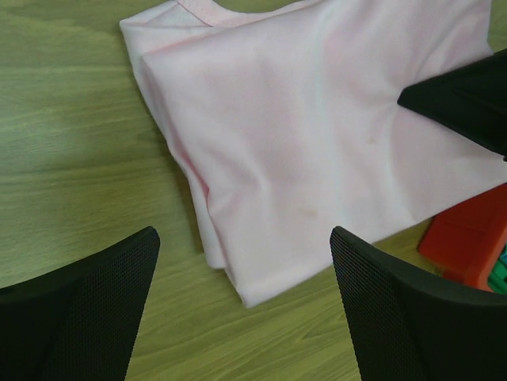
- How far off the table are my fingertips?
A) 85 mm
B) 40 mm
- A
